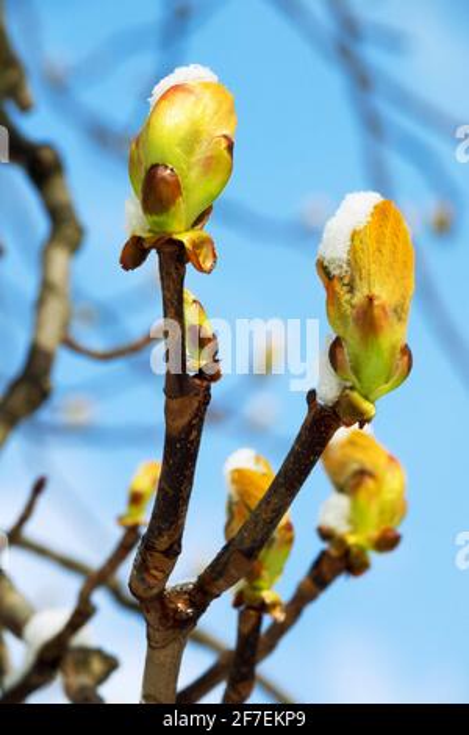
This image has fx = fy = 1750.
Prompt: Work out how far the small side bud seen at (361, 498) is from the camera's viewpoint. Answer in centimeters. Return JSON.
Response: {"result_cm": 41.2}

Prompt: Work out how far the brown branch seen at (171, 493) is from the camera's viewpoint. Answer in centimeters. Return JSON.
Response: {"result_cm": 30.4}

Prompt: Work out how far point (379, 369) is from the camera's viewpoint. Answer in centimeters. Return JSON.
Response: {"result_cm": 29.9}

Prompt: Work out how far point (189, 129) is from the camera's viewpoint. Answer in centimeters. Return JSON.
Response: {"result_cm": 28.8}

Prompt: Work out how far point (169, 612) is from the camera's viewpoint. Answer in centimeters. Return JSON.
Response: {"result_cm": 32.9}

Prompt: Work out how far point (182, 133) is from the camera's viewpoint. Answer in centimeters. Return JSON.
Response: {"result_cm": 28.7}

